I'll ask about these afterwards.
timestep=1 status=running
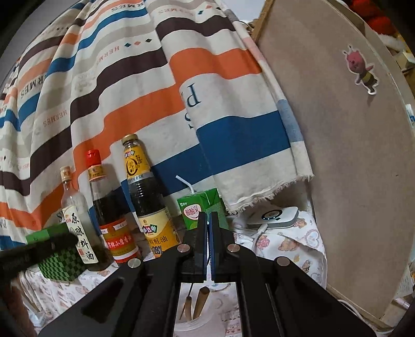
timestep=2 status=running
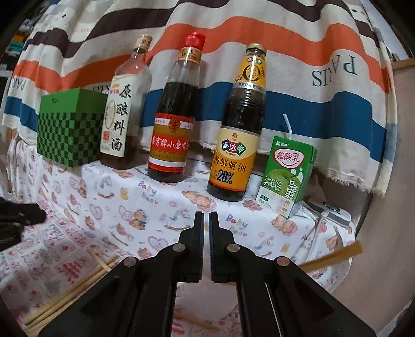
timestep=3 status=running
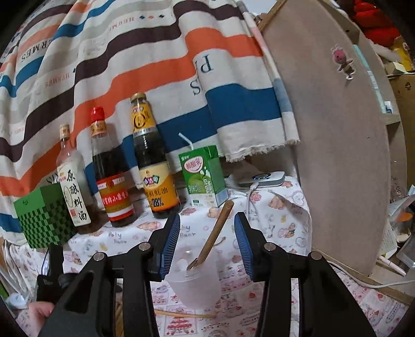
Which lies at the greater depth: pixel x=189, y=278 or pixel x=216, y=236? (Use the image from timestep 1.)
pixel x=216, y=236
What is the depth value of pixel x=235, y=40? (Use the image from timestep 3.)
24.1 cm
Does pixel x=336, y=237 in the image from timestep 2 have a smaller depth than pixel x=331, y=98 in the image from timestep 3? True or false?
false
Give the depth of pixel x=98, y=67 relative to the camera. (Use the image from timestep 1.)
26.1 cm
